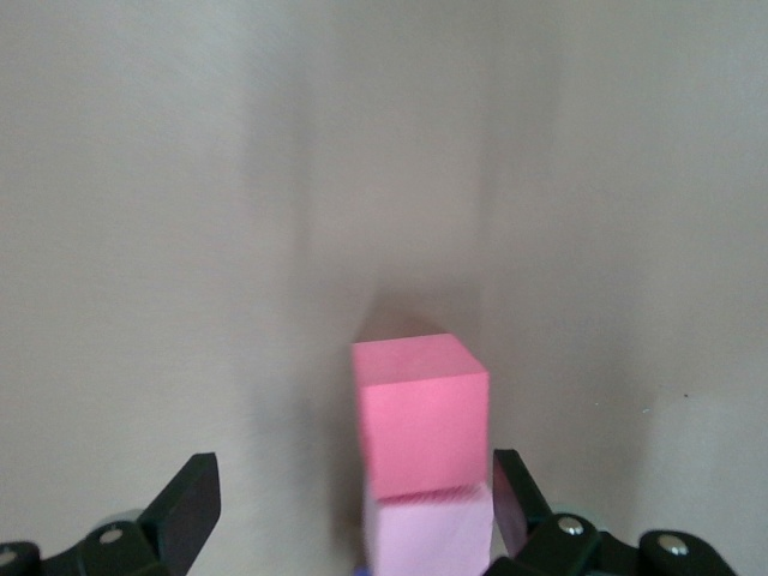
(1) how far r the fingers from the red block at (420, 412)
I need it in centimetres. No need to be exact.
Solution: 5 cm
